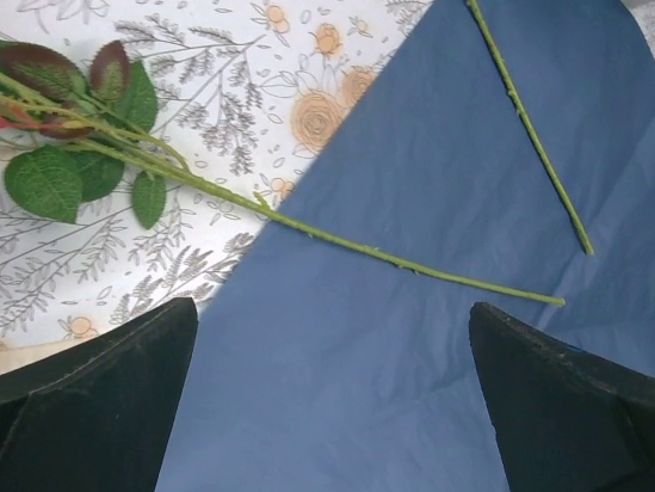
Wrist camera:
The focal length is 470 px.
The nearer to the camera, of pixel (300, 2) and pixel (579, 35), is pixel (300, 2).
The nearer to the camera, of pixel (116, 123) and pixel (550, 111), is pixel (116, 123).
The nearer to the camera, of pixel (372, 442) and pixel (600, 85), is pixel (372, 442).
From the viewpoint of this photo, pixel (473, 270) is 15 inches away.
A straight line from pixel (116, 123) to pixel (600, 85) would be 17 inches long.
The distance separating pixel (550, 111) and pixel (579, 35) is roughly 3 inches.
